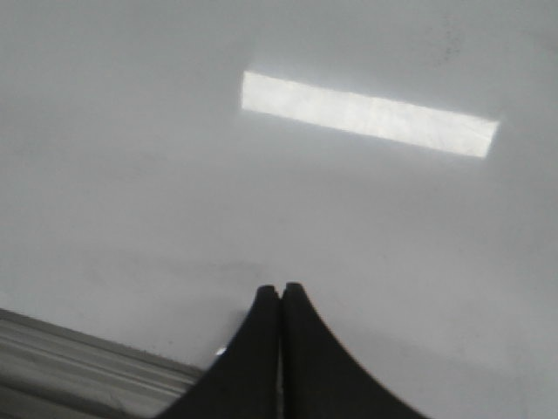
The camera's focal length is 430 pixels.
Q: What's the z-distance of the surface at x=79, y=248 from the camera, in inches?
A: 6.0 inches
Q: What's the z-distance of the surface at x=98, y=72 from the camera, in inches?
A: 6.7 inches
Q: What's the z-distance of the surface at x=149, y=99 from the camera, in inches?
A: 6.7 inches
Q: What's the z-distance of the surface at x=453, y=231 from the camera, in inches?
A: 6.2 inches
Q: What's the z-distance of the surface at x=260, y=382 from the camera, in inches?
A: 2.8 inches
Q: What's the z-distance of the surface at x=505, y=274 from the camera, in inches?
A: 6.2 inches
